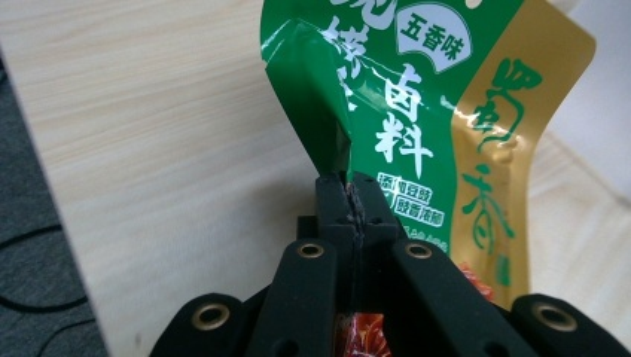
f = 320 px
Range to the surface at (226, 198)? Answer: Maybe 16.2cm.
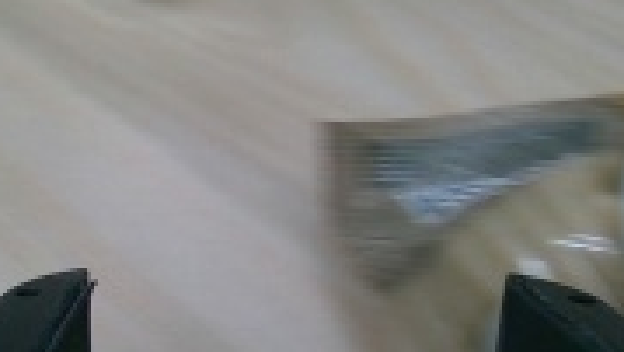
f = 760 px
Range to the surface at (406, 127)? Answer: Maybe 18.1cm.
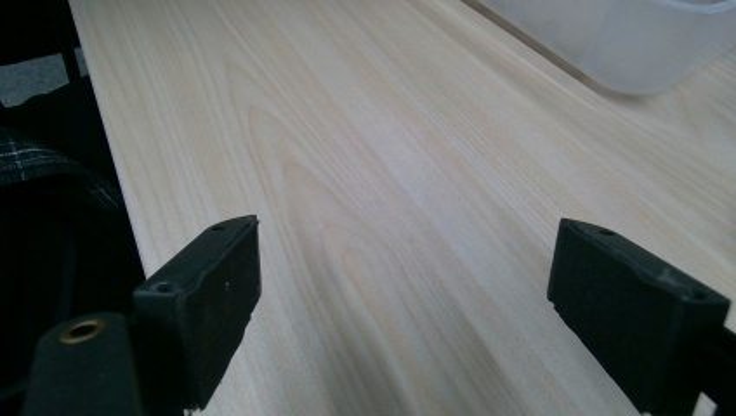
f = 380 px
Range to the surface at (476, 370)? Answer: Maybe 12.1cm.
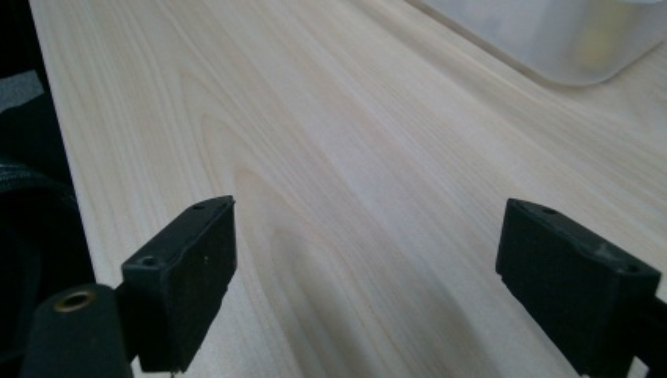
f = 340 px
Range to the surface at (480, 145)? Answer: Maybe 15.6cm.
